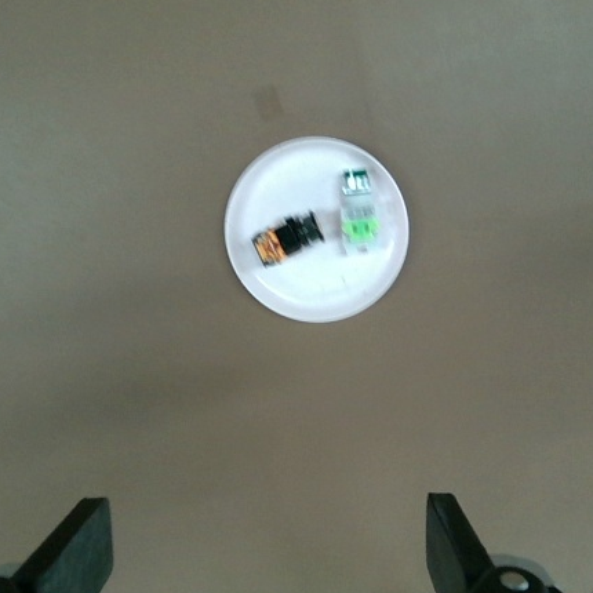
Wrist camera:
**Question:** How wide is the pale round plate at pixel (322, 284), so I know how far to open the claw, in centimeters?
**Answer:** 18.9

